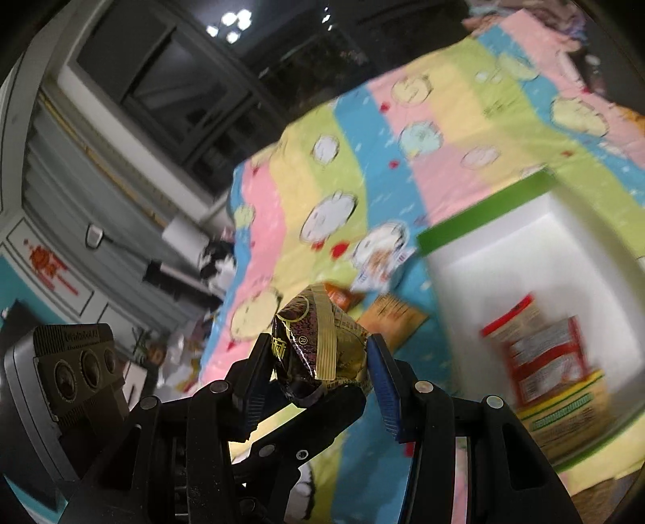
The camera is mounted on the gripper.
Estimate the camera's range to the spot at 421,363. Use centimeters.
24.5 cm
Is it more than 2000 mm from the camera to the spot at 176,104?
no
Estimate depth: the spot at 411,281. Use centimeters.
32.5 cm
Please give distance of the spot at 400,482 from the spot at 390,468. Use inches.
0.7 in
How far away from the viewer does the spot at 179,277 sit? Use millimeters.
1343 mm
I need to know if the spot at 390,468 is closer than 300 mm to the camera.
yes
